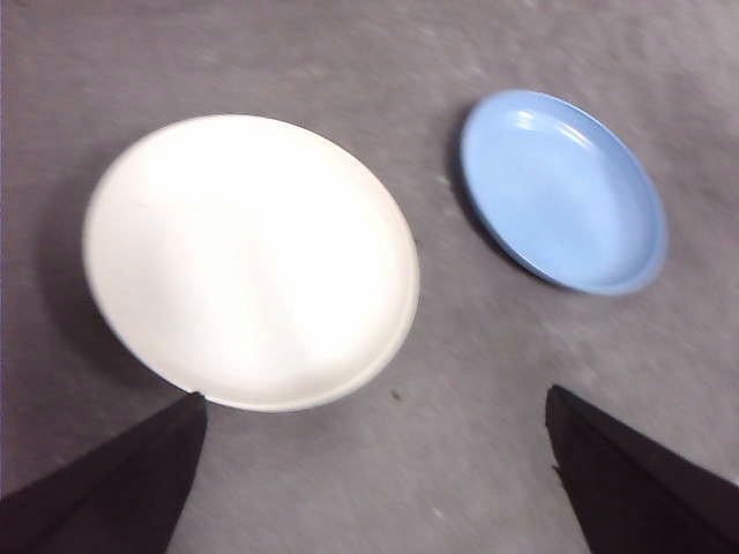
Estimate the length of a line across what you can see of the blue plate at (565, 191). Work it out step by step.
Physical size ≈ 21.0 cm
Opposite edges: (474, 107), (649, 282)
Apparent size = √((649 - 474)² + (282 - 107)²) = 247 px
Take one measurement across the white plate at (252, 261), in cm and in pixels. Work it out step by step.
Physical size ≈ 20.9 cm
Opposite edges: (91, 198), (411, 326)
Apparent size = √((411 - 91)² + (326 - 198)²) = 345 px
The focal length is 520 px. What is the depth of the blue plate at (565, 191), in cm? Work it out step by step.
Distance = focal length × physical size / apparent size = 520 × 21.0 / 247 = 44.2 cm
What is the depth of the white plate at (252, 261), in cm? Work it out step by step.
Distance = focal length × physical size / apparent size = 520 × 20.9 / 345 = 31.5 cm
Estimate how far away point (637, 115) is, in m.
0.588
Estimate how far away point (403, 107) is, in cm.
46.2
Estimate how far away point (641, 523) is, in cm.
8.5
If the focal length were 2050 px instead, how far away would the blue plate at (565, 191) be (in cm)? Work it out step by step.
Distance = focal length × physical size / apparent size = 2050 × 21.0 / 247 = 174.3 cm
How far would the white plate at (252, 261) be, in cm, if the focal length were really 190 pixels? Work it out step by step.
Distance = focal length × physical size / apparent size = 190 × 20.9 / 345 = 11.5 cm
